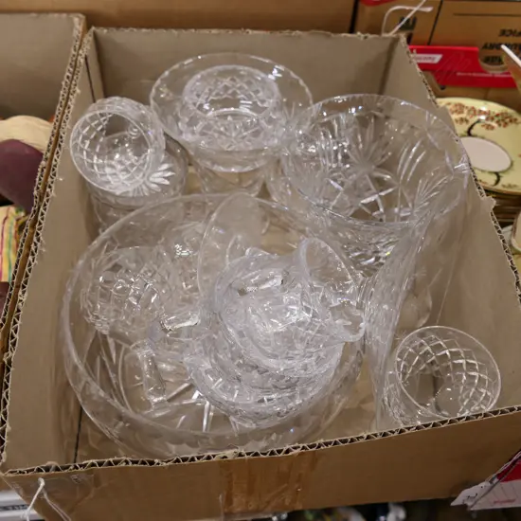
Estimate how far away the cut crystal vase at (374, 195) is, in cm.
58.1
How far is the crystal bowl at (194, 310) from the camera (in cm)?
52.1
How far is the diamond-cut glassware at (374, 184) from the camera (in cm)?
58.1
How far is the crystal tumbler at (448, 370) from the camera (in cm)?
49.0
